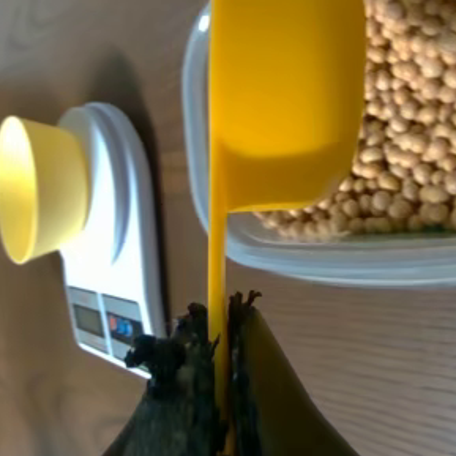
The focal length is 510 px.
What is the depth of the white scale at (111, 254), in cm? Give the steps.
Actual span ≈ 21.8 cm
Edges: (95, 102), (120, 365)
Span in the image = √((120 − 95)² + (365 − 102)²) = 264 px
Depth = focal length × actual span / span in the image = 510 × 21.8 / 264 = 42.1 cm
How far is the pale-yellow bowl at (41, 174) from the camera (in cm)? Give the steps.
Actual span ≈ 10.1 cm
Edges: (41, 123), (41, 254)
Span in the image = 254 − 123 = 131 px
Depth = focal length × actual span / span in the image = 510 × 10.1 / 131 = 39.3 cm
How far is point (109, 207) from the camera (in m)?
0.380
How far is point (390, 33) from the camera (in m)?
0.174
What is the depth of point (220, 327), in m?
0.087
